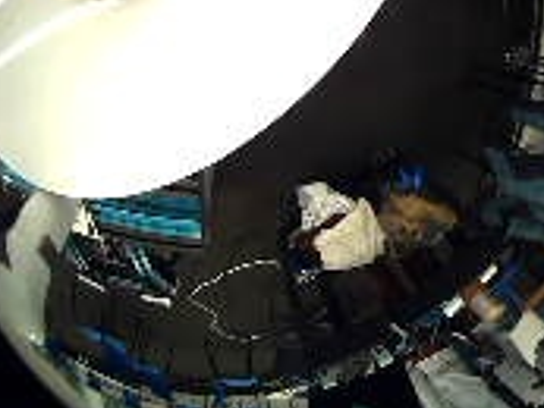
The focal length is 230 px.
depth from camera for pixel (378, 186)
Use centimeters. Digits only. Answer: 108.9
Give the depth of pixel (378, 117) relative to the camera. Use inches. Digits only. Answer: 40.9
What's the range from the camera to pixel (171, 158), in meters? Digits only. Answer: 0.310
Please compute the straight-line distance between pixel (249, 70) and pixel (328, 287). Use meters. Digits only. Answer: 1.409
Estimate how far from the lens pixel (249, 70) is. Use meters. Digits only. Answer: 0.238
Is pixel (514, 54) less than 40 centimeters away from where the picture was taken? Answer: no
